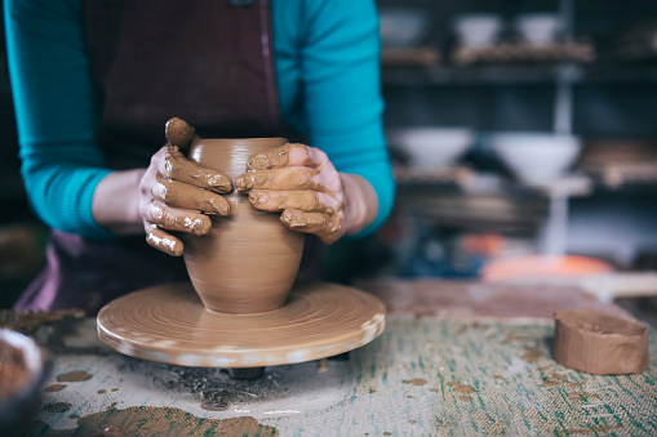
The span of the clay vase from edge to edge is 4.8 inches.
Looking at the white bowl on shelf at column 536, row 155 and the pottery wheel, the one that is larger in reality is the pottery wheel.
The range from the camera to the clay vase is 32.8 inches.
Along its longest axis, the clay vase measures 7.1 inches.
